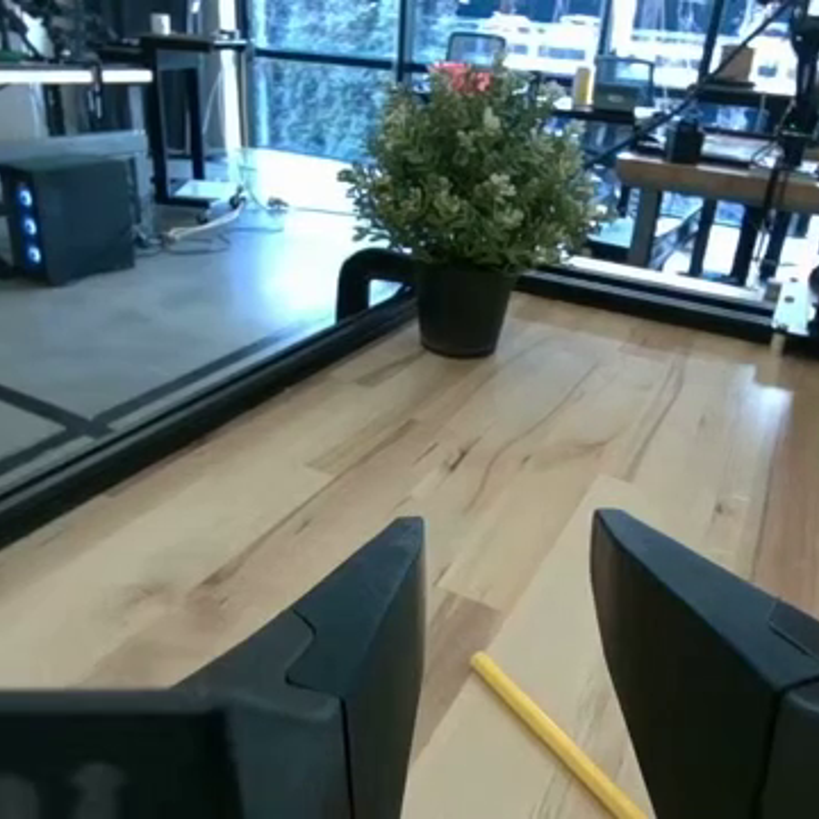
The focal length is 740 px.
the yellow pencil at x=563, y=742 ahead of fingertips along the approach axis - 12 centimetres
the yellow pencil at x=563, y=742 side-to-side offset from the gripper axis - right: 4 centimetres
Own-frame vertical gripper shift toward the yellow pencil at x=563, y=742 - down
